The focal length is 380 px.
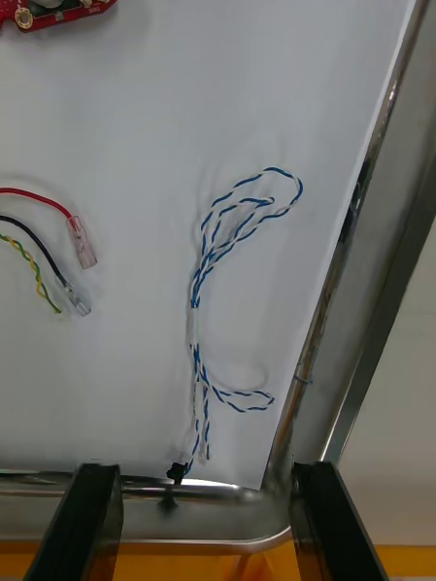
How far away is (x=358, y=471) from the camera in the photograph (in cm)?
25.1

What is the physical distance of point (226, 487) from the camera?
229mm

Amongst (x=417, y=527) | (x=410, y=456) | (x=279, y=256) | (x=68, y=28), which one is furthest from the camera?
(x=417, y=527)

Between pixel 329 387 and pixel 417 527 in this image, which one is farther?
pixel 417 527

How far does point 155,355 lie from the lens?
0.624 ft

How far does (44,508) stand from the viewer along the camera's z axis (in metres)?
0.200

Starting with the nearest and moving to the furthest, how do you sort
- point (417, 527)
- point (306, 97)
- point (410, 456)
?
point (306, 97)
point (410, 456)
point (417, 527)

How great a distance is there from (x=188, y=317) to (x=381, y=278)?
0.087 m

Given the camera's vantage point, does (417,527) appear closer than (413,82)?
No

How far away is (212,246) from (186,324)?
0.132 feet

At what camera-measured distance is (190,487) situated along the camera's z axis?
22.4 cm

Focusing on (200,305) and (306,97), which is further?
(200,305)

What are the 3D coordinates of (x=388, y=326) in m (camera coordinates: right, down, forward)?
(0.075, 0.016, 0.169)

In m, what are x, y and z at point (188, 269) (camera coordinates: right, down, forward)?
(-0.013, -0.010, 0.176)

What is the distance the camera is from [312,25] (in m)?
0.146

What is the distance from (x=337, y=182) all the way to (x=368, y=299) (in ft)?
0.176

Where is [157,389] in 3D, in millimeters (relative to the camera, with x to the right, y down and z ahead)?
(-31, 51, 198)

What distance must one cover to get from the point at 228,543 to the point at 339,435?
0.089m

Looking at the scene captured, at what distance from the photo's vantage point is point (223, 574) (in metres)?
0.234

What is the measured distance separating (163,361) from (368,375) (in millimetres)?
97

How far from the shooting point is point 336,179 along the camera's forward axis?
17.0 centimetres

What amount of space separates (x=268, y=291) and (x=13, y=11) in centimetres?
14.7

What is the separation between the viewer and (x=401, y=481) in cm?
26.0
